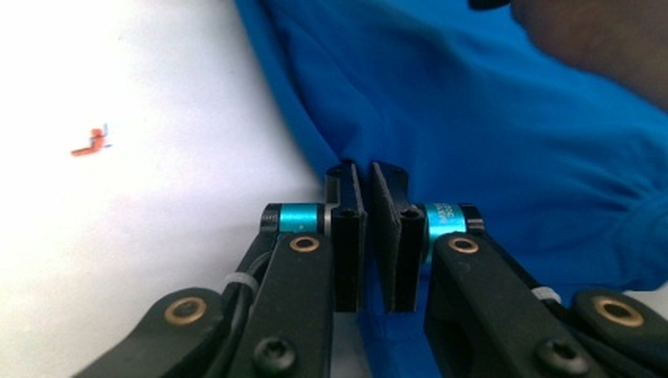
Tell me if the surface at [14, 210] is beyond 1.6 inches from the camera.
Yes
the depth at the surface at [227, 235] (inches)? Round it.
About 4 inches
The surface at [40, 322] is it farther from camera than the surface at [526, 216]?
No
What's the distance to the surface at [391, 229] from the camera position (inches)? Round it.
About 3 inches
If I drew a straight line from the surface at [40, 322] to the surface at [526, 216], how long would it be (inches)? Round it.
About 6 inches
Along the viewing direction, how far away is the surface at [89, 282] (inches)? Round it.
About 3 inches
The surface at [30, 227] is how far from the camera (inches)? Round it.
About 3 inches
